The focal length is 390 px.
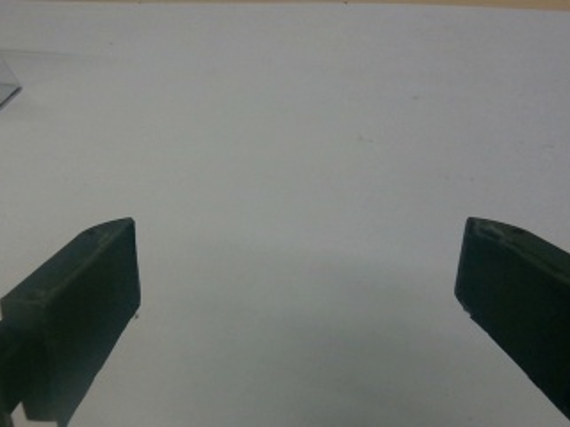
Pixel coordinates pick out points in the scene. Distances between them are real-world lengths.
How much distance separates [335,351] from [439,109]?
0.167 meters

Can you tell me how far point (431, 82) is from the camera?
263mm

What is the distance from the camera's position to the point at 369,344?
0.160 m

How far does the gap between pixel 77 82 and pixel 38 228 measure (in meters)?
0.145

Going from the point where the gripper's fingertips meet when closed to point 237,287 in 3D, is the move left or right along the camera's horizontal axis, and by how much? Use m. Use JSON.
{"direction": "left", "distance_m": 0.024}

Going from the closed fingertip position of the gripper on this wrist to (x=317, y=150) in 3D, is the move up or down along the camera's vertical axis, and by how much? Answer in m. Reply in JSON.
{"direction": "up", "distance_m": 0.044}

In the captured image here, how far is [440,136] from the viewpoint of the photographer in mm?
231

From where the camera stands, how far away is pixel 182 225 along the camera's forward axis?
20.1cm

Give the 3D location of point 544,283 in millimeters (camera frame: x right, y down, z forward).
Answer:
(46, 13, 72)

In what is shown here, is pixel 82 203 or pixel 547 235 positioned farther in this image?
pixel 82 203

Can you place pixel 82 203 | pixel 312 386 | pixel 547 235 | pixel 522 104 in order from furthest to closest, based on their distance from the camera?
pixel 522 104
pixel 82 203
pixel 547 235
pixel 312 386

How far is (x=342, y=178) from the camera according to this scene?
21.5cm

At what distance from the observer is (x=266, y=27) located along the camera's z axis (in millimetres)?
321

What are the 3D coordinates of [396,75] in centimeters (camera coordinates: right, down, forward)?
(7.6, -9.5, 26.9)

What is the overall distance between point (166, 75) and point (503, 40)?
0.815 feet

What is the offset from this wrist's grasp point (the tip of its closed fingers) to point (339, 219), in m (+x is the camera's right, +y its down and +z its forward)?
(0.025, -0.003, 0.086)

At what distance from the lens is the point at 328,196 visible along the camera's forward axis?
0.208 m

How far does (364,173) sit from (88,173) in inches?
6.48

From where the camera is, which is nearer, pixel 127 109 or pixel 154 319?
pixel 154 319

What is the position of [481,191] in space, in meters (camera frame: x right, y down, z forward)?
(0.101, -0.012, 0.205)

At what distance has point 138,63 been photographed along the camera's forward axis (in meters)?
0.303

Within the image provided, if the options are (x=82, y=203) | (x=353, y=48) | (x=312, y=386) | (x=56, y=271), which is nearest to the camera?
(x=56, y=271)

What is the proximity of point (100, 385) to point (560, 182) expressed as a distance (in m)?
0.239

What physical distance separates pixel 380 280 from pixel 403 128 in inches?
4.12

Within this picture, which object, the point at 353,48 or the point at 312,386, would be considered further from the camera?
the point at 353,48

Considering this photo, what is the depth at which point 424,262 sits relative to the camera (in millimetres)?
182

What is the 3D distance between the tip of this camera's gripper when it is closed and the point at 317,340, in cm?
6.9
